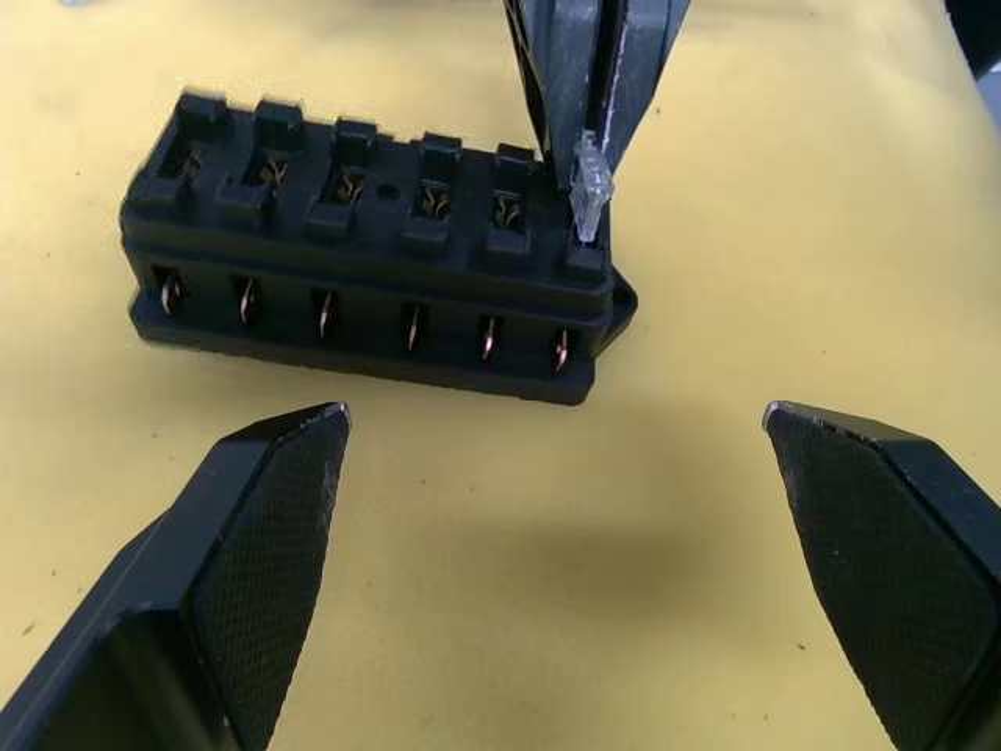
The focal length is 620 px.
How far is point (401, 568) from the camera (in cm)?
10.7
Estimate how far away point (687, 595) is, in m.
0.11
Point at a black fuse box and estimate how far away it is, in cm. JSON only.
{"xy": [338, 246], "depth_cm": 10.8}
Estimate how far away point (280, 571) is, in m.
0.07
